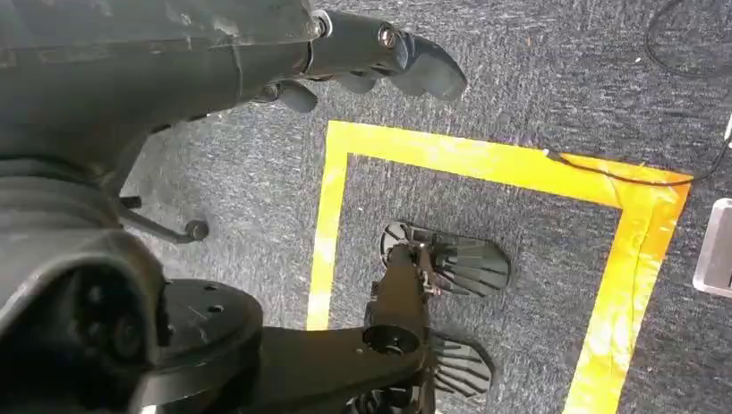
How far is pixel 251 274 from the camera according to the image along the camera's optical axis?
1.032 metres

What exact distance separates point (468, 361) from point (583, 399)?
18.0 cm

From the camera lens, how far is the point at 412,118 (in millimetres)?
709

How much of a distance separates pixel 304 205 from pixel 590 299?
58.8 centimetres

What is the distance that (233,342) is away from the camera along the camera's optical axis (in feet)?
0.685

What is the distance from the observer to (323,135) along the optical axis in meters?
0.836

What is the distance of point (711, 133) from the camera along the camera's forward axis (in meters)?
0.478

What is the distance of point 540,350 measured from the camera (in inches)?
24.31

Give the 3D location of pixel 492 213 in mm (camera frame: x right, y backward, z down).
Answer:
(208, -639, 10)

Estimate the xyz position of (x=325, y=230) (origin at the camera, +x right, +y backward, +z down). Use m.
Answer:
(-0.090, -0.864, 0.052)

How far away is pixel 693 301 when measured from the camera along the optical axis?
0.504 m

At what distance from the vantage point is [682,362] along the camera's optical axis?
1.696 feet

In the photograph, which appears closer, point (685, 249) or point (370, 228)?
point (685, 249)

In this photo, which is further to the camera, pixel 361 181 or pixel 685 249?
pixel 361 181

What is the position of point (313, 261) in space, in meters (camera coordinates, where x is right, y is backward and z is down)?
(-0.120, -0.895, 0.126)

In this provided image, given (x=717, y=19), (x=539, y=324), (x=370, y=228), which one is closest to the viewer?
(x=717, y=19)

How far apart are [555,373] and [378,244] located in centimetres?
37.4

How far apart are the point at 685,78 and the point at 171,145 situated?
121.3 cm

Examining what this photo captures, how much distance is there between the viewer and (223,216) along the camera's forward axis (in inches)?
42.20

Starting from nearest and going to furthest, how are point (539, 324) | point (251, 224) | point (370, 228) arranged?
1. point (539, 324)
2. point (370, 228)
3. point (251, 224)

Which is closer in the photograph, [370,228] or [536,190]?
[536,190]

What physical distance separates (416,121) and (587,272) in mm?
369

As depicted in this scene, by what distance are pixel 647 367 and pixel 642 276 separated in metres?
0.131
